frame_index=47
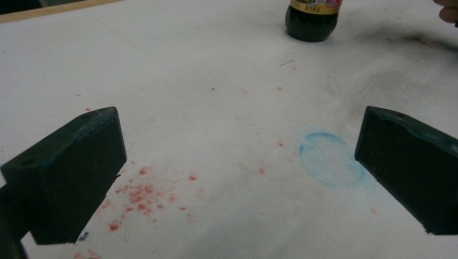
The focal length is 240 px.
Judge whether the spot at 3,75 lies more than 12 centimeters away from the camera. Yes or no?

Yes

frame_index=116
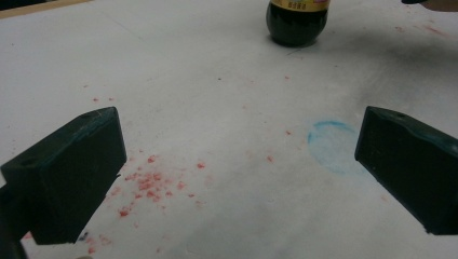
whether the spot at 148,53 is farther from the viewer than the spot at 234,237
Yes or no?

Yes

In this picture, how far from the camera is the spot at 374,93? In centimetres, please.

21.1

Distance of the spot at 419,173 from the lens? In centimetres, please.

6.5

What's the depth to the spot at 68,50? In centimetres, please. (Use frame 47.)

25.8

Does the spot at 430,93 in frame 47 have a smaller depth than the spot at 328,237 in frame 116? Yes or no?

No

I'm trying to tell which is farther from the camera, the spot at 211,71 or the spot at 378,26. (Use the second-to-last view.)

spot at 378,26

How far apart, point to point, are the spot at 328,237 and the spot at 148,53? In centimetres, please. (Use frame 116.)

23.1

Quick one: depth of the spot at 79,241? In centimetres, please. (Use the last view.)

11.9

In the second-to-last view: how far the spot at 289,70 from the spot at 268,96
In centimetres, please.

5.5

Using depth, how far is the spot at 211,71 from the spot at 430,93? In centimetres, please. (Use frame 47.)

22.2

